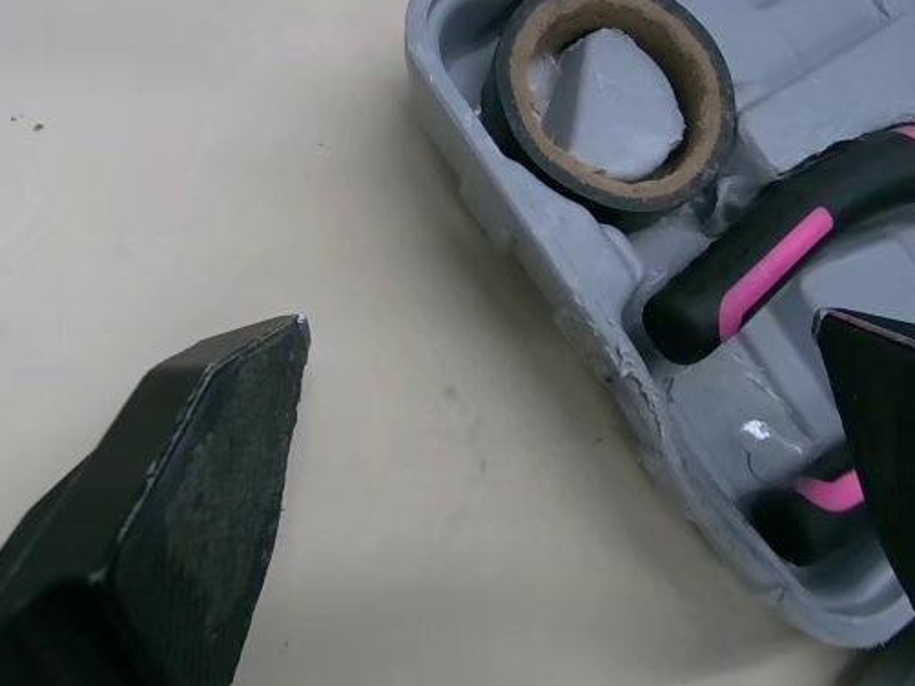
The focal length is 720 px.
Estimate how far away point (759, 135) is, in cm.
12.3
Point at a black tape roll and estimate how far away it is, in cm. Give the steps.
Position in the image: (569, 8)
Edges: (507, 23), (721, 165)
Size in pixels = √((721 - 507)² + (165 - 23)²) = 257 px
True size ≈ 4.0 cm
Depth = focal length × true size / size in pixels = 720 × 4.0 / 257 = 11.2 cm
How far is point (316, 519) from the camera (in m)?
0.106
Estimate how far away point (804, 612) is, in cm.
10.2
